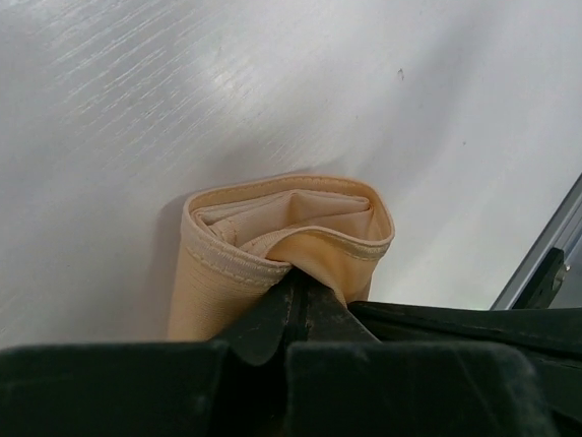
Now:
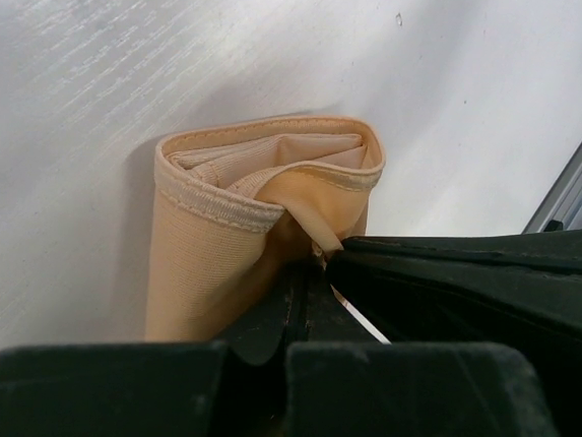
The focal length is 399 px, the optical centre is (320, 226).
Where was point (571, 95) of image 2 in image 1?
[570, 129]
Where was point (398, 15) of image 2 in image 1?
[400, 71]
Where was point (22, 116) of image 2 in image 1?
[62, 183]
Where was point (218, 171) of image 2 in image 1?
[236, 226]
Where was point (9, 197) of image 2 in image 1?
[47, 253]
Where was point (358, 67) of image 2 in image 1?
[361, 120]
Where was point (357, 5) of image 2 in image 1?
[361, 65]
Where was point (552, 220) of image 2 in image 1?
[552, 248]
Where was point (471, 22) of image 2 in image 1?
[470, 71]
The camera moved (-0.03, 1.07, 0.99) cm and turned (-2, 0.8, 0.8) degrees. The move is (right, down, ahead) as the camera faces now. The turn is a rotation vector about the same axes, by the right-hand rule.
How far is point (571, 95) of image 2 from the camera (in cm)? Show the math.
In image 1: (570, 129)
Lens distortion: small
Without the rotation = (570, 129) rotated by (2, -0.8, -0.8) degrees = (563, 112)
Shift in y = 112 - 95 = 17 px
Pixels from centre = 112 - 226 = -114 px
Depth = (focal length · move down - pixels from centre · move ahead) / shift = (399 · 1.07 - (-114) · 0.99) / 17 = (426.93 - (-112.86)) / 17 = 539.79 / 17 = 31.8 cm
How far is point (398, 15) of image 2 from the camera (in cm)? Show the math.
In image 1: (400, 71)
Lens distortion: small
Without the rotation = (400, 71) rotated by (2, -0.8, -0.8) degrees = (393, 54)
Shift in y = 54 - 15 = 39 px
Pixels from centre = 54 - 226 = -172 px
Depth = (focal length · move down - pixels from centre · move ahead) / shift = (399 · 1.07 - (-172) · 0.99) / 39 = (426.93 - (-170.28)) / 39 = 597.21 / 39 = 15.3 cm
